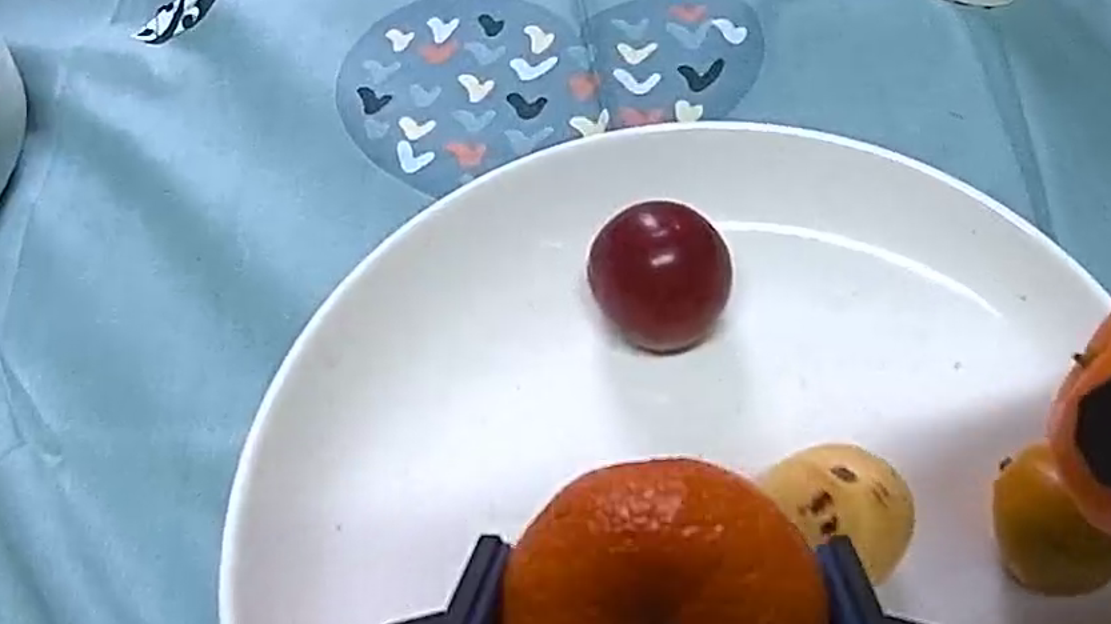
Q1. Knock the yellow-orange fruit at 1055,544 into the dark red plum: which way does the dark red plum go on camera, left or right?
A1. left

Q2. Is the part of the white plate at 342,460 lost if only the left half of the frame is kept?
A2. no

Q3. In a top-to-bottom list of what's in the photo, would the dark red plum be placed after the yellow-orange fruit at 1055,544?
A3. no

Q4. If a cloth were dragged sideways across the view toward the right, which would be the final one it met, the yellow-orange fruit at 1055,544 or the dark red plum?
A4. the yellow-orange fruit

